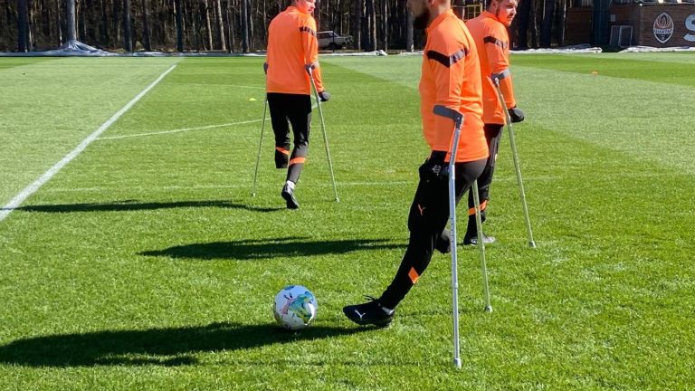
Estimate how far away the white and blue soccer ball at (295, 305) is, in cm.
557.4
